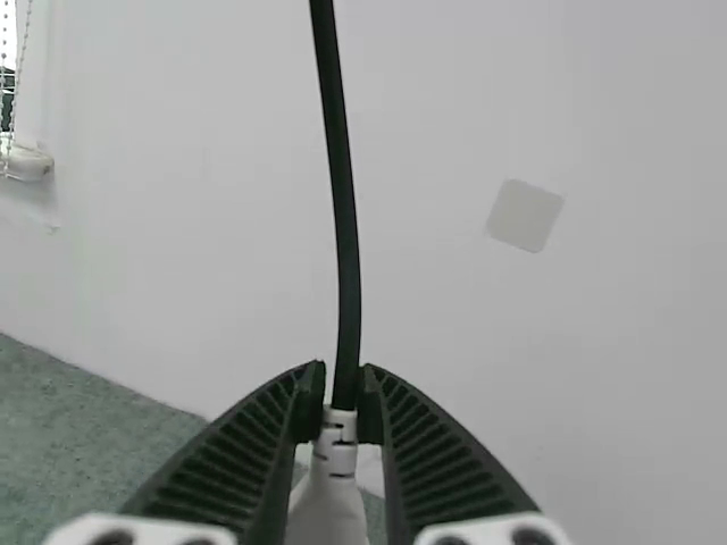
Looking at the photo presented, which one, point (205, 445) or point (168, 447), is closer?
point (205, 445)

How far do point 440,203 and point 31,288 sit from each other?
1.850 feet

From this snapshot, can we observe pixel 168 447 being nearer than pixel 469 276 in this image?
No

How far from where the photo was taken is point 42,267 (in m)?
0.67

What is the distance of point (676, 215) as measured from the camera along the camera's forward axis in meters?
0.43

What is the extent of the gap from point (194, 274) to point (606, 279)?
442 mm

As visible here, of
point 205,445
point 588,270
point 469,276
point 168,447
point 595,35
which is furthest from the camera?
point 168,447

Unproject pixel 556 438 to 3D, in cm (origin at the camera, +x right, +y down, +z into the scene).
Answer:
(18.2, 16.7, 51.8)

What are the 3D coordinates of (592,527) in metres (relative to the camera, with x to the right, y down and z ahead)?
(0.225, 0.264, 0.533)

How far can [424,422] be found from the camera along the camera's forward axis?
0.10m

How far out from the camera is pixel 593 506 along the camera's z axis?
526 mm

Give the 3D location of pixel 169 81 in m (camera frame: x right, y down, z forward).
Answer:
(-0.219, -0.204, 0.547)

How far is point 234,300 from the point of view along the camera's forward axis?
23.45 inches

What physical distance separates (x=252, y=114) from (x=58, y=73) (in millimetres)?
252

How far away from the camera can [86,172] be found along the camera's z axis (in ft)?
2.00

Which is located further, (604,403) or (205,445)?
(604,403)

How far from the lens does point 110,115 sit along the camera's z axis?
1.904 ft

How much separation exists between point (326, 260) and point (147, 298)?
0.815 feet

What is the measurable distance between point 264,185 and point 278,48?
0.14 metres

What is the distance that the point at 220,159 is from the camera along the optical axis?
0.55 meters

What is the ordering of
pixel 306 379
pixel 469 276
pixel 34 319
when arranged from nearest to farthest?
pixel 306 379 < pixel 469 276 < pixel 34 319

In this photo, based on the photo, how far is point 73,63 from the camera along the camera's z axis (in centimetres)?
57.8

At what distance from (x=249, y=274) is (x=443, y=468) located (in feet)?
1.69
